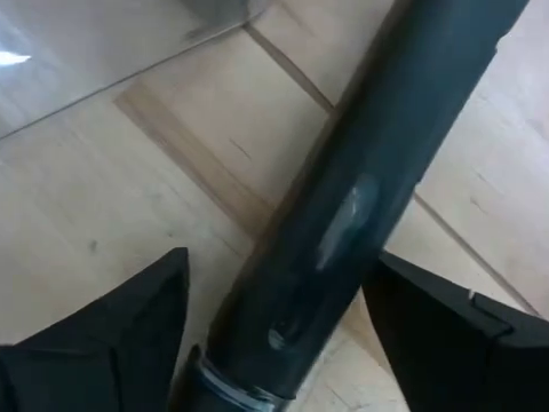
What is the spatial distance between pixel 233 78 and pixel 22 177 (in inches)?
2.65

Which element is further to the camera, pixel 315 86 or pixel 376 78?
pixel 315 86

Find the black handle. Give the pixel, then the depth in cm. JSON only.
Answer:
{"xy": [342, 229], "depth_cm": 8.5}

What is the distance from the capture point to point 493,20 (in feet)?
0.292

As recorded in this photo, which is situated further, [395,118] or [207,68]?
[207,68]

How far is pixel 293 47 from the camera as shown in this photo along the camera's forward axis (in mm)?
112

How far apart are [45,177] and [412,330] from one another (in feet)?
0.338

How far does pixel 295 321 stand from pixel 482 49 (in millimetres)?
77

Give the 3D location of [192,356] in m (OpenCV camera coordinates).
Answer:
(-0.021, 0.037, 0.091)

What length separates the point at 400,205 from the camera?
0.298 feet

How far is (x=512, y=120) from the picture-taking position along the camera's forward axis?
122 millimetres

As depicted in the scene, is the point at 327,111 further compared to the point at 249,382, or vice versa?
the point at 327,111

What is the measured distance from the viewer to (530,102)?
123 millimetres

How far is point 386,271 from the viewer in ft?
0.303

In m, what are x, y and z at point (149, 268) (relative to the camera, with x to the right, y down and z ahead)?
(-0.030, 0.015, 0.087)

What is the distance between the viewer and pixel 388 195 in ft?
0.286

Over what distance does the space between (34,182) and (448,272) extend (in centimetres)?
12.6

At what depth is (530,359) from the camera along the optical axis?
0.178ft
